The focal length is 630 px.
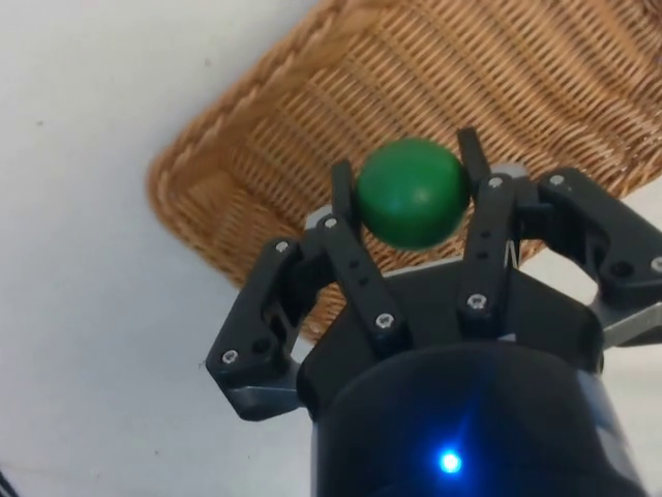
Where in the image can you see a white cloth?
(94, 311)

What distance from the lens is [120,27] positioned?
35.9 cm

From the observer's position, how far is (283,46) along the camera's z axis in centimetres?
30.5

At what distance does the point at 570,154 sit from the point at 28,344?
42.5cm

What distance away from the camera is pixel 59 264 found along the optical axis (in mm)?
458

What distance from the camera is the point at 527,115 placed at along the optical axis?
0.380 metres

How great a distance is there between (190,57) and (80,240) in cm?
16.1

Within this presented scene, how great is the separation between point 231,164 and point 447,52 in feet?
0.475

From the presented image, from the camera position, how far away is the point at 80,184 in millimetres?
419

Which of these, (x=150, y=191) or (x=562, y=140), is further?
(x=562, y=140)

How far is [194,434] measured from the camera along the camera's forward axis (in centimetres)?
57.0

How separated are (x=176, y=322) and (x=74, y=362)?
0.326 feet

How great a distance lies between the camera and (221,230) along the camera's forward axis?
1.246ft

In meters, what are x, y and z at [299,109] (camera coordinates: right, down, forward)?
(-0.020, -0.089, 0.374)

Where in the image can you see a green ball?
(410, 194)

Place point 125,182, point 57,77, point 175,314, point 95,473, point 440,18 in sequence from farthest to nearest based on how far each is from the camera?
point 95,473 → point 175,314 → point 125,182 → point 57,77 → point 440,18

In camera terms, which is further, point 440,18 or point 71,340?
point 71,340

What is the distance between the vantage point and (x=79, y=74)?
14.77 inches

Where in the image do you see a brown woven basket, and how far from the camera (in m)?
(260, 177), 0.401 m

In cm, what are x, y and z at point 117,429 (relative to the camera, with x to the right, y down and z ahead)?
(-19.2, 15.1, 56.6)
